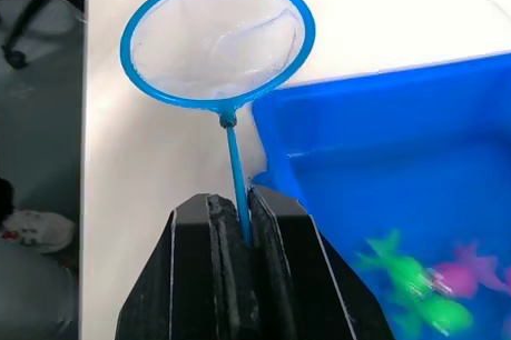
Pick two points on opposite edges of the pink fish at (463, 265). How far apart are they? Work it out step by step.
Actual span ≈ 2.9 cm
Opposite edges: (459, 246), (471, 297)
Span in the image = √((471 − 459)² + (297 − 246)²) = 52 px
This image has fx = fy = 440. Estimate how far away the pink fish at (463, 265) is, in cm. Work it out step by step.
Distance from the camera = focal length × actual span / span in the image = 440 × 2.9 / 52 = 24.5 cm
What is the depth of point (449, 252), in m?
0.245
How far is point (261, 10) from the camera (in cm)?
17.1
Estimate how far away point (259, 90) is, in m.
0.151
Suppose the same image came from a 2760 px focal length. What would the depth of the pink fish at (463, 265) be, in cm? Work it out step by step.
Distance from the camera = focal length × actual span / span in the image = 2760 × 2.9 / 52 = 153.9 cm
